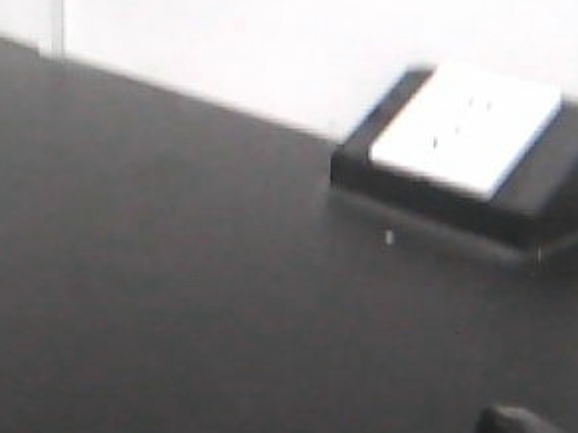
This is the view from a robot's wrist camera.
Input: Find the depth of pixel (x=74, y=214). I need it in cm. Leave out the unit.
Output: 58.9
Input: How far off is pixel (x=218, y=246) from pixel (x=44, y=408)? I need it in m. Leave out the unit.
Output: 0.189
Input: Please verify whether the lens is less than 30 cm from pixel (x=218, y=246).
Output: no
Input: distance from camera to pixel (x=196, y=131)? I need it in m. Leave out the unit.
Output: 0.766
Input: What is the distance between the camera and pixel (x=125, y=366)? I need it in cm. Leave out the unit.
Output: 42.8
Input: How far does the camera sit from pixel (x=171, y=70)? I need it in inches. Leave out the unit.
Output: 35.0
